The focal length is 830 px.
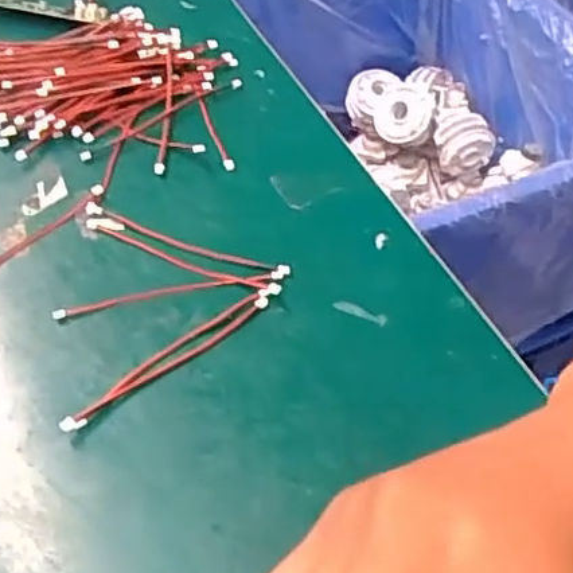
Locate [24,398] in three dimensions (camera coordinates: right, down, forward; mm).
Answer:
(-110, 47, 355)

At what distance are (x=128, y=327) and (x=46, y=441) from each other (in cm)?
6.4

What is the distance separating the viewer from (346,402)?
0.358m

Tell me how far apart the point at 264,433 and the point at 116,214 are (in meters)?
0.145

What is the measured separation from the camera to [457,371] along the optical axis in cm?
36.6

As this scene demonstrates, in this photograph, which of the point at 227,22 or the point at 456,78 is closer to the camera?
the point at 227,22

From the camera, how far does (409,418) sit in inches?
13.88

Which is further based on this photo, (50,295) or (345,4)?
(345,4)

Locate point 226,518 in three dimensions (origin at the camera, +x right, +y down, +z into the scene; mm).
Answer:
(-23, 89, 327)

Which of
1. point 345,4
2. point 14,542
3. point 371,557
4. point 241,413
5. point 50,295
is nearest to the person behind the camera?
point 371,557

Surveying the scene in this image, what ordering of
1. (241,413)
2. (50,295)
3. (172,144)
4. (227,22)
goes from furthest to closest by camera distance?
(227,22) → (172,144) → (50,295) → (241,413)

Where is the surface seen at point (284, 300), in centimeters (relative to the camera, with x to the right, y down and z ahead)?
(-0.1, 0.7, 39.0)

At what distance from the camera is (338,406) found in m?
0.358

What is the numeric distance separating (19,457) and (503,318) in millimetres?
556

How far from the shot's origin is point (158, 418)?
35.3 cm

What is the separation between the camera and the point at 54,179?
1.447ft

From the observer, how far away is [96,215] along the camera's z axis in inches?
16.57

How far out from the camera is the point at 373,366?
370 millimetres

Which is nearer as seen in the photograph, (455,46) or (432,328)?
(432,328)

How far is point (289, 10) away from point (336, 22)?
0.211 ft

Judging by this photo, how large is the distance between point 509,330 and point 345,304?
0.473 metres

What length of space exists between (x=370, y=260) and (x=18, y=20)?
281 mm

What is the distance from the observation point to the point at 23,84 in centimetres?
47.2
